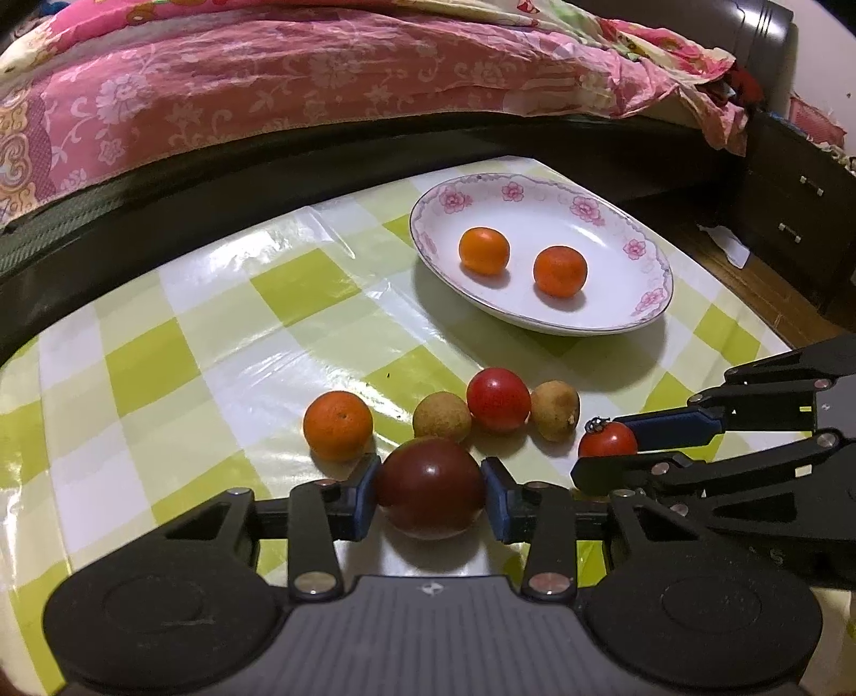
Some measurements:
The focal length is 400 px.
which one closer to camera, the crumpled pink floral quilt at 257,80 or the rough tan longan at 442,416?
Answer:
The rough tan longan is closer.
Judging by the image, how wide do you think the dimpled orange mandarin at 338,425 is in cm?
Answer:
Roughly 3.0 cm.
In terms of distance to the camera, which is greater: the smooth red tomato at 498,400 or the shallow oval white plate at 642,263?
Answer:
The shallow oval white plate is the farther one.
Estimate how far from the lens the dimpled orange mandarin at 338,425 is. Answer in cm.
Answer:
Its depth is about 15.9 cm.
